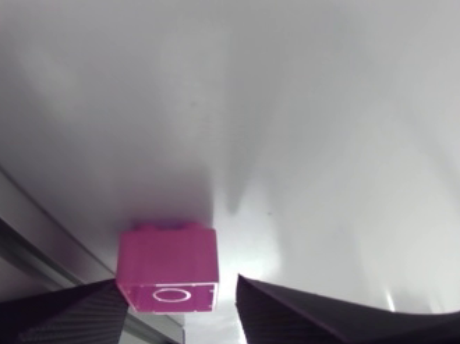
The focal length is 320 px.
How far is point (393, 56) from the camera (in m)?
0.056
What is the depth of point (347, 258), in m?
0.137
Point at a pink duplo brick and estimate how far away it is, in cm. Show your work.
Pixel: (169, 268)
Endpoints: (117, 268), (218, 268)
Size in the image = 218 - 117 = 101 px
Real size ≈ 3.5 cm
Distance = focal length × real size / size in the image = 320 × 3.5 / 101 = 11.1 cm
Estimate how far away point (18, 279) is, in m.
0.083
